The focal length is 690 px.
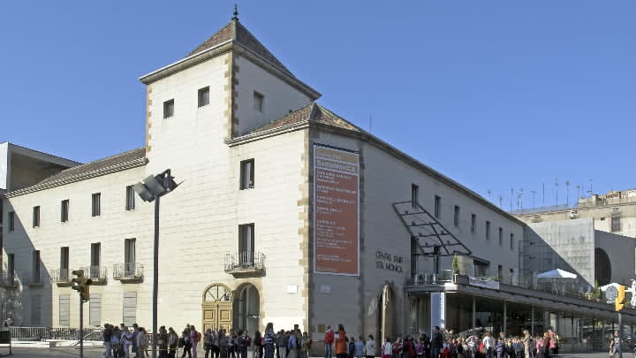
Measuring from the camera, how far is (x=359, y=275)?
31.4 m

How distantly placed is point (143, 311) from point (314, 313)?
11.4 m

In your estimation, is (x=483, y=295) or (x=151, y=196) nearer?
(x=151, y=196)

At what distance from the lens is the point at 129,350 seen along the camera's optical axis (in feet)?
98.7

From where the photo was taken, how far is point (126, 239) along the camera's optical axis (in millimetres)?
38469

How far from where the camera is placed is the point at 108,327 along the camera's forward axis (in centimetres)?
2744

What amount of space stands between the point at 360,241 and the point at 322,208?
256 centimetres

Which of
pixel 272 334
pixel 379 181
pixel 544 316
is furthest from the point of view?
pixel 544 316

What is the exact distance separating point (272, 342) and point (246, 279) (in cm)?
541

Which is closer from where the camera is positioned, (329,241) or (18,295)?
(329,241)

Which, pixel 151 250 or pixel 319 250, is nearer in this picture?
pixel 319 250

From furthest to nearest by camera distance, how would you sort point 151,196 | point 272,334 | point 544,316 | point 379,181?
point 544,316 > point 379,181 > point 272,334 > point 151,196

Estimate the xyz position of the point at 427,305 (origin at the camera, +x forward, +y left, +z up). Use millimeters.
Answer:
(36719, -5799, -6714)

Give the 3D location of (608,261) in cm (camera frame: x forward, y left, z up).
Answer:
(6625, -2783, -788)

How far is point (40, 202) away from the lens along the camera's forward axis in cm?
4534

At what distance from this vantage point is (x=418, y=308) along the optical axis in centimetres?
3609

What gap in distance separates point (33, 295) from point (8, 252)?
5.22 metres

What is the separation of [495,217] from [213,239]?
28.3 m

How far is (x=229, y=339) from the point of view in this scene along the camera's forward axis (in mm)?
27484

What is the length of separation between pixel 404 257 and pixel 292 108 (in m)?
10.3

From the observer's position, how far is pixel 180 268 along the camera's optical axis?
34594 millimetres

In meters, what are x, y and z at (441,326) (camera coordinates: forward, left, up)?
(31.53, -5.62, -6.73)

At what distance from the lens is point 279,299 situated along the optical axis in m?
30.5
